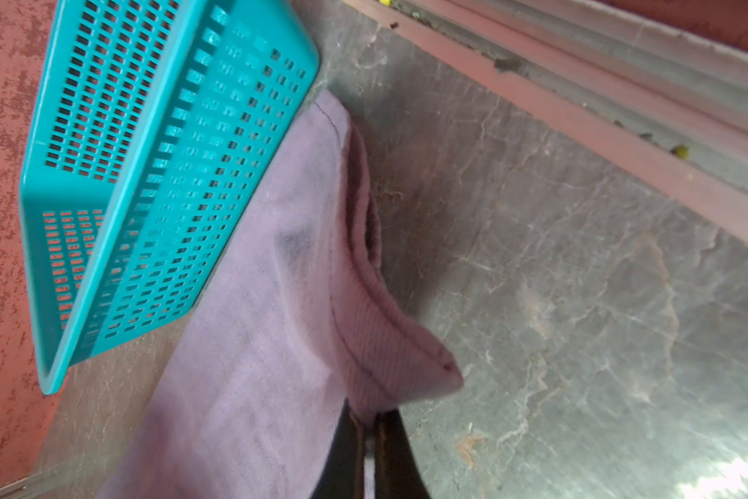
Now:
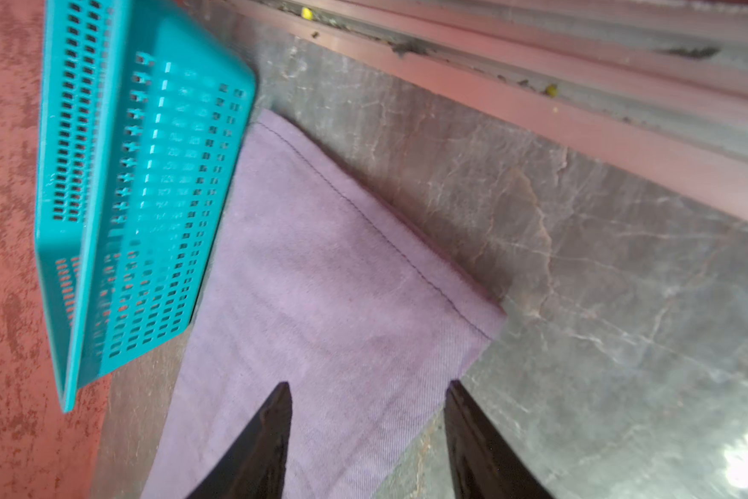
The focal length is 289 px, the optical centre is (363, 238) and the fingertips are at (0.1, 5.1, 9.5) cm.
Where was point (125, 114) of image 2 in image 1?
[184, 75]
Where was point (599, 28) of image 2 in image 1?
[732, 93]
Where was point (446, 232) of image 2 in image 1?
[543, 284]
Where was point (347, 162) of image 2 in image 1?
[424, 179]
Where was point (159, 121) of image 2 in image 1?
[217, 90]
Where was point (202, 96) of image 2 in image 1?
[265, 69]
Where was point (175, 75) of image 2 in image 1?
[245, 40]
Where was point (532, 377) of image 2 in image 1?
[626, 463]
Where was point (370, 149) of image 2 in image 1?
[457, 171]
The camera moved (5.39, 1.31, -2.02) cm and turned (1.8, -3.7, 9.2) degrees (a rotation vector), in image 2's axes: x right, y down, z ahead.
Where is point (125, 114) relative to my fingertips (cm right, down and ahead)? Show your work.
In image 1: (184, 75)
Lens distortion: small
With the camera's turn undone = (184, 75) rotated by (-1.8, 3.7, -9.2) degrees = (190, 120)
Shift in x = 190 - 125 = 65 px
Pixels from centre = 190 - 363 = -173 px
Depth = (focal length · move right - pixels from centre · move ahead) / shift = (289 · 5.39 - (-173) · (-2.02)) / 65 = (1557.71 - 349.46) / 65 = 1208.25 / 65 = 18.6 cm
Right of the camera ≈ -15.5 cm
Down from the camera ≈ -7.5 cm
Offset = (right, down, depth) - fingertips = (-15.5, -7.5, 18.6) - (0.1, 5.1, 9.5) = (-15.6, -12.6, 9.1) cm
Between the fingers? no
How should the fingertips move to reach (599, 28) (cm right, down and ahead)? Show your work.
In image 1: (732, 93)
Lens distortion: small
With the camera's turn undone = (732, 93) rotated by (-1.8, 3.7, -9.2) degrees = (747, 30)
Shift in x = 747 - 599 = 148 px
Pixels from centre = 747 - 363 = 384 px
Depth = (focal length · move right - pixels from centre · move ahead) / shift = (289 · 5.39 - 384 · (-2.02)) / 148 = (1557.71 - (-775.68)) / 148 = 2333.39 / 148 = 15.8 cm
Right of the camera ≈ 12.9 cm
Down from the camera ≈ -10.7 cm
Offset = (right, down, depth) - fingertips = (12.9, -10.7, 15.8) - (0.1, 5.1, 9.5) = (12.8, -15.8, 6.3) cm
Between the fingers? no
